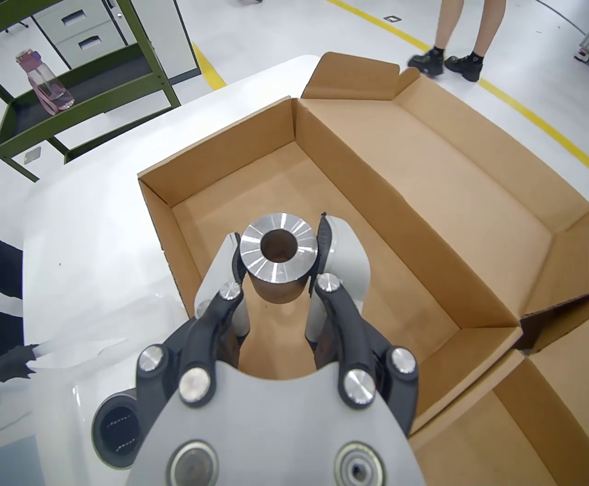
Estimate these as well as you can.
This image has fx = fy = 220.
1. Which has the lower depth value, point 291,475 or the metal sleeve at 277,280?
Point 291,475
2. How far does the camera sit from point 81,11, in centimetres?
101.6 cm
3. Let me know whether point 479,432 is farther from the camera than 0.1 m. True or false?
True
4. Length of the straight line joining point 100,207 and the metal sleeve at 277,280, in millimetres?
354 mm
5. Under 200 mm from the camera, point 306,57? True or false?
False
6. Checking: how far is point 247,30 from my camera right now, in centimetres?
171.3 cm
